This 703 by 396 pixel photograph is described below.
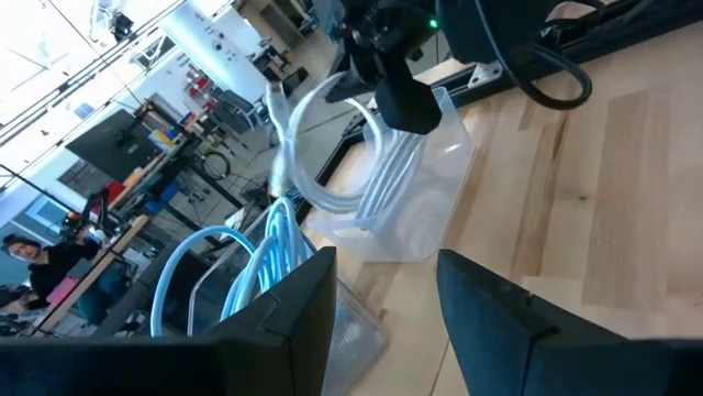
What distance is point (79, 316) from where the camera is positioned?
10.276 feet

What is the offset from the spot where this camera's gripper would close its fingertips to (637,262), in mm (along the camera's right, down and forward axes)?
(172, 20, 117)

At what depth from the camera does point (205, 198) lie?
3920mm

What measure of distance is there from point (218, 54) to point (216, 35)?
0.247 meters

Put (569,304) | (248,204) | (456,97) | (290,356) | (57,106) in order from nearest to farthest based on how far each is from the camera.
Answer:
(290,356) < (569,304) < (456,97) < (248,204) < (57,106)

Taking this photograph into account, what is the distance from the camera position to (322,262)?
0.311 feet

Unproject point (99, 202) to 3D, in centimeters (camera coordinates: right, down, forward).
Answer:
(-203.8, 1.4, 281.2)

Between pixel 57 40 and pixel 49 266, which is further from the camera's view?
pixel 57 40

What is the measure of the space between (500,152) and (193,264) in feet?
8.689

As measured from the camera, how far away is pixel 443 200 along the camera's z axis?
15.86 inches

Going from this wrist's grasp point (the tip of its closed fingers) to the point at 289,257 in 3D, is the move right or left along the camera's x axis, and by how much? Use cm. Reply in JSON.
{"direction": "left", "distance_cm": 6.7}

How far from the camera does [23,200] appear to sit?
3.624 m

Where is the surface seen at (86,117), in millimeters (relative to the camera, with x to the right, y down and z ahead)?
(-3239, -1013, 4245)

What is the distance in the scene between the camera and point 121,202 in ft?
9.445

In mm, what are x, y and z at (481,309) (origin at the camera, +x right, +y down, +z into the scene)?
(27, 23, 76)

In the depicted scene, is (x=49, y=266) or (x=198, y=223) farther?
(x=198, y=223)

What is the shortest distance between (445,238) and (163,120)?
10.684ft

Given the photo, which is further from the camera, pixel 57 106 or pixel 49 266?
pixel 57 106

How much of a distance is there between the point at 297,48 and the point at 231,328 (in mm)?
5741

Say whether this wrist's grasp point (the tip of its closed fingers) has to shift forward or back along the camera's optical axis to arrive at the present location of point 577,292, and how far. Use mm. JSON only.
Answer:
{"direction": "forward", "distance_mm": 131}

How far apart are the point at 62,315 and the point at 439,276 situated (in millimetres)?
3194

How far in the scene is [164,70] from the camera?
4.789m

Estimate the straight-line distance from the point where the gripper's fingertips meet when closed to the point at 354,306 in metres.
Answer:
0.291

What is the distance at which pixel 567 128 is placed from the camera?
348 millimetres

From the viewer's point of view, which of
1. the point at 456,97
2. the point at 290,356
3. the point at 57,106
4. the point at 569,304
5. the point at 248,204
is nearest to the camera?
the point at 290,356

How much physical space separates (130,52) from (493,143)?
5.494 metres

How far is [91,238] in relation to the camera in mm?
2829
